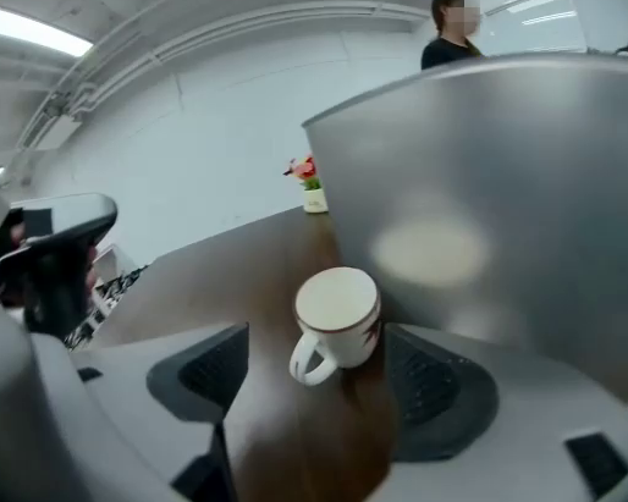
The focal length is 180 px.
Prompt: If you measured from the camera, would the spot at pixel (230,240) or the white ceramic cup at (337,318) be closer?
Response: white ceramic cup at (337,318)

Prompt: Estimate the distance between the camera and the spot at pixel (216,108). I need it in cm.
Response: 188.6

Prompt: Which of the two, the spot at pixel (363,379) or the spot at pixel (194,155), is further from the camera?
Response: spot at pixel (194,155)

